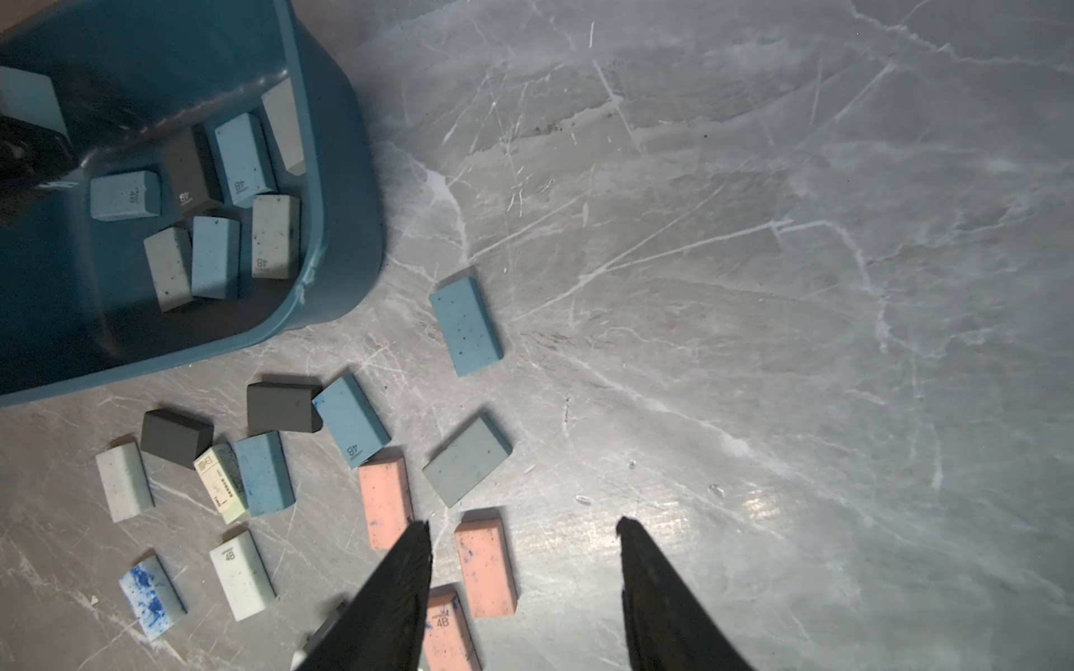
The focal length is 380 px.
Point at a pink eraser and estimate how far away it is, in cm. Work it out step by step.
Pixel: (479, 537)
Edges: (462, 573), (509, 564)
Apparent size = √((509 - 462)² + (573 - 564)²) = 48 px
Physical size ≈ 2.6 cm
Distance = focal length · physical size / apparent size = 380 · 2.6 / 48 = 20.6 cm
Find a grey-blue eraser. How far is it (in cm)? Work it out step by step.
Pixel: (471, 341)
Edges: (443, 334), (487, 317)
Apparent size = √((487 - 443)² + (334 - 317)²) = 47 px
Physical size ≈ 2.5 cm
Distance = focal length · physical size / apparent size = 380 · 2.5 / 47 = 20.2 cm
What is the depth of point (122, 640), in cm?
26.4
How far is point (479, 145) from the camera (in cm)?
20.3
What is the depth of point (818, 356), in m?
0.17
